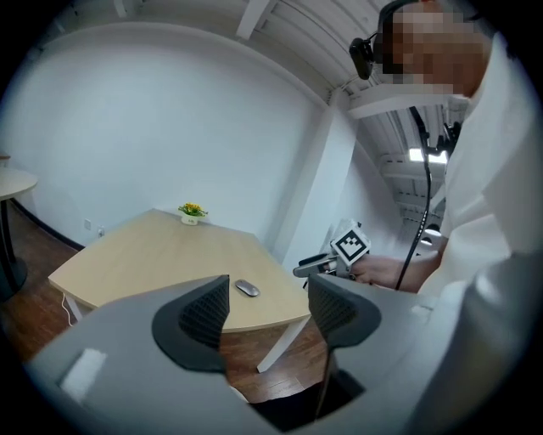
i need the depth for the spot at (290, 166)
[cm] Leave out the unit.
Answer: 138.8
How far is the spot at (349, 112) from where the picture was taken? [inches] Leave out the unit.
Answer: 52.6
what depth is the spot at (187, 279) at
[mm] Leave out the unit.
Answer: 401
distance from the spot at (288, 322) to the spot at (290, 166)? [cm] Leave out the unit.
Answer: 138.5
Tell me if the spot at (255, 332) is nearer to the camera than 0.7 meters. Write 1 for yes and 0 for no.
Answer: 0
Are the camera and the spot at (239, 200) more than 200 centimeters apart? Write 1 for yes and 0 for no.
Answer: 0
